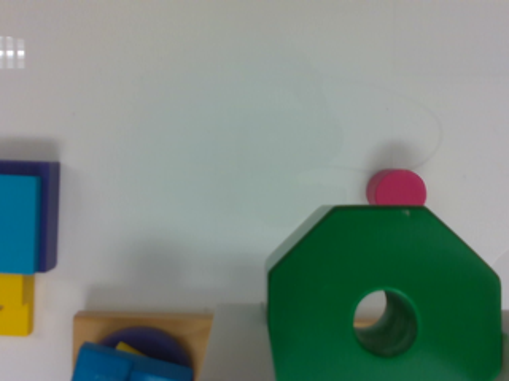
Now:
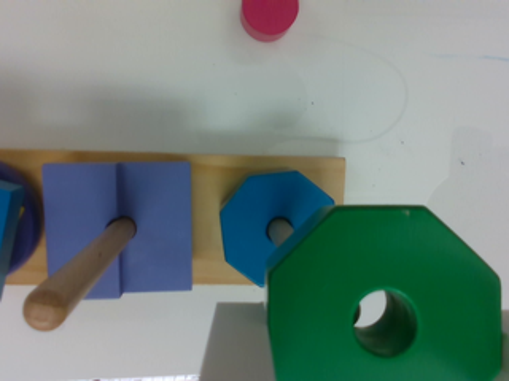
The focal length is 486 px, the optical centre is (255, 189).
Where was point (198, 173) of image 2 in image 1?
hidden
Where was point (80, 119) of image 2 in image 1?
[222, 284]
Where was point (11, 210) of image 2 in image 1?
out of view
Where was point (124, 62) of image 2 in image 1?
[262, 234]
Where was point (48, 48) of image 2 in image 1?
[198, 223]
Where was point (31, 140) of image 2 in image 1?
[180, 302]
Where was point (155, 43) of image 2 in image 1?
[289, 218]
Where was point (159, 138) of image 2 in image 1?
hidden
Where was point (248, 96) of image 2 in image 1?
hidden
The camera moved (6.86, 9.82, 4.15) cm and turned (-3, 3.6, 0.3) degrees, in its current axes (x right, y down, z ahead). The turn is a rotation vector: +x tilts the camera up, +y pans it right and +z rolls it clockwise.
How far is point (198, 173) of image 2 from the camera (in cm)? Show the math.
Same point in image 1: hidden, so can't triangulate
Depth by eye ~ 31.3 cm
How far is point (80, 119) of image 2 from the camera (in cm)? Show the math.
Same point in image 1: (222, 284)
Lens distortion: small
Without the rotation = (222, 284) rotated by (3, -3.6, -0.3) degrees = (192, 259)
Disparity in y = 259 - 119 = 140 px
Pixels from centre = 259 - 189 = 70 px
Depth = (focal length * move down - pixels from centre * move ahead) / disparity = (486 * 9.82 - 70 * 4.15) / 140 = (4772.52 - 290.5) / 140 = 4482.02 / 140 = 32.0 cm
